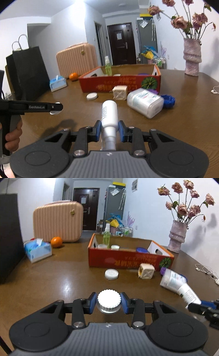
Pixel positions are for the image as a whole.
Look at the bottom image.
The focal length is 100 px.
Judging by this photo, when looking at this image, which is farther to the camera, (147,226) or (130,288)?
(147,226)

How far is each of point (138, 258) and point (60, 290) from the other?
259mm

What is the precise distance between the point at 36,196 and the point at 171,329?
10.566ft

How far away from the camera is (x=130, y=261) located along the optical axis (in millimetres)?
339

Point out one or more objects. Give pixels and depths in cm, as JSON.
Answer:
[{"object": "pink suitcase", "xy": [58, 221], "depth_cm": 46.4}, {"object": "tissue pack", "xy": [37, 249], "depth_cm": 32.8}, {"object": "cream plug adapter", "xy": [145, 271], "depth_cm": 30.2}, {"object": "white round lid", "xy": [111, 274], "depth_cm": 30.6}, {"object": "white ribbed lid", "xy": [108, 300], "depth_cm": 14.6}, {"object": "red cardboard box", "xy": [130, 259], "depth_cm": 33.4}]

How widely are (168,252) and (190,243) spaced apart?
1.864 ft

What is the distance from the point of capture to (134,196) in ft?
5.911

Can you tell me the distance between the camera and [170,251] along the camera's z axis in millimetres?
669

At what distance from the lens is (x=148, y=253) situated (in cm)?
32.5

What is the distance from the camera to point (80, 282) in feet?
0.901

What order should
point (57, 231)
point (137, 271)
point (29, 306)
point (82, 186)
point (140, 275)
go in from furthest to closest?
point (82, 186) → point (57, 231) → point (137, 271) → point (140, 275) → point (29, 306)

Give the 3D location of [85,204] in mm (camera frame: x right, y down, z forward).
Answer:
(-1039, -2922, 3833)

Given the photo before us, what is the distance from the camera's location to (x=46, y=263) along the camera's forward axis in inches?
13.38

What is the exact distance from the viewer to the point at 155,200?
1.140m

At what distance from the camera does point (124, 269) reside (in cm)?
35.2

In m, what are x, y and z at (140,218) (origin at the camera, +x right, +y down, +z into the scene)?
(0.587, -0.931, 1.657)

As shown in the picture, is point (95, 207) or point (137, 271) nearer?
point (137, 271)

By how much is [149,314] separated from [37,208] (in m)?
0.683
